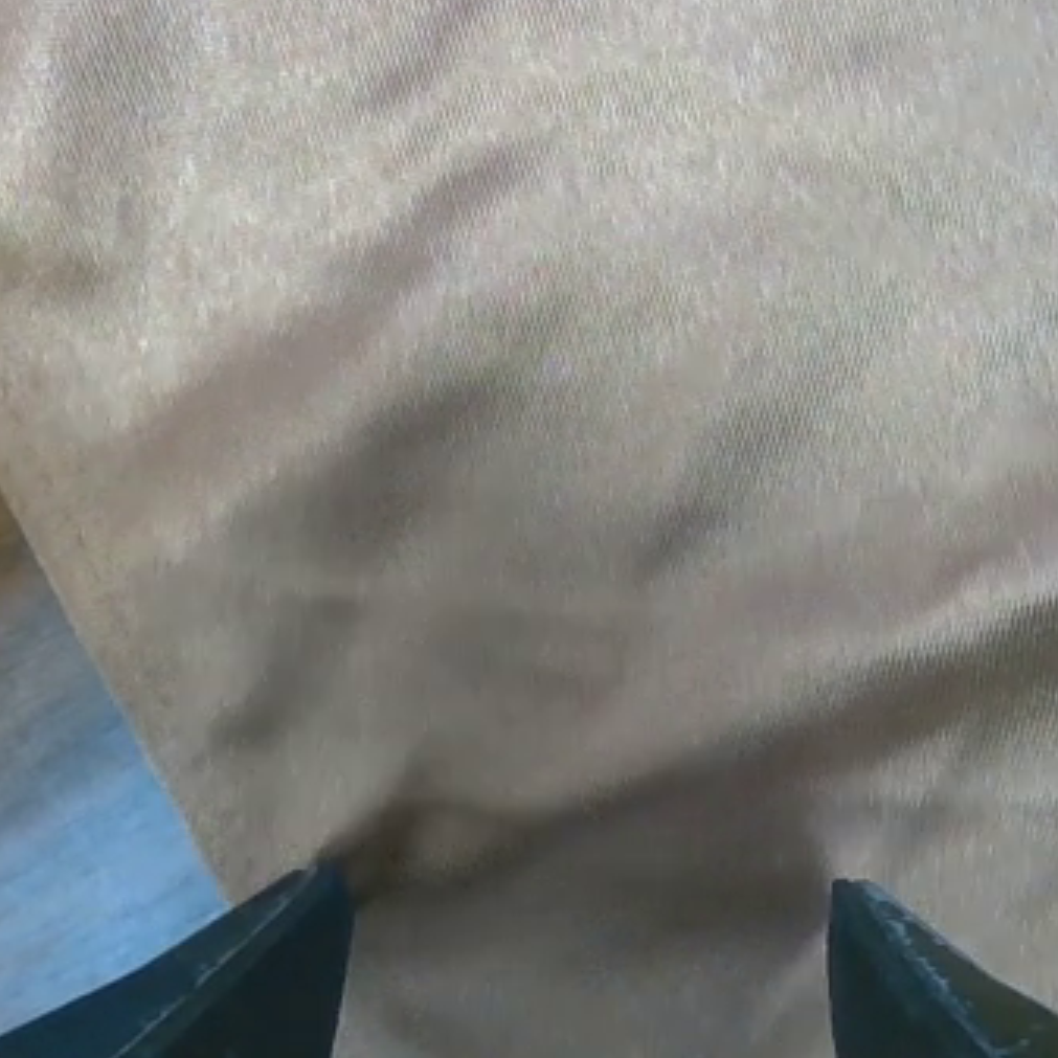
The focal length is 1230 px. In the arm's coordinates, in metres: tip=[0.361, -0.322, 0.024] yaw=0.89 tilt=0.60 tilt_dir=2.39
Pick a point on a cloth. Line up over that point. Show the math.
Cloth: pixel (648, 441)
Spot straight below the gripper: (583, 881)
Error right in the image ≈ 0.008 m
Error up in the image ≈ 0.055 m
Image right, in the arm's axes = (cos(yaw), sin(yaw)) = (cos(0.89), sin(0.89)) = (0.629, 0.777)
Image up, in the arm's axes = (-sin(yaw), cos(yaw)) = (-0.777, 0.629)
Move = error right × image right + error up × image up = 0.008 × (0.629, 0.777) + 0.055 × (-0.777, 0.629) = (-0.038, 0.041) m
Goal = tip + move = (0.361, -0.322) + (-0.038, 0.041) = (0.323, -0.281) m
Length of the move = √((-0.038)² + 0.041²) = 0.056 m
Already lined up (within 0.02 m)? 0.056 ≥ 0.02, so no
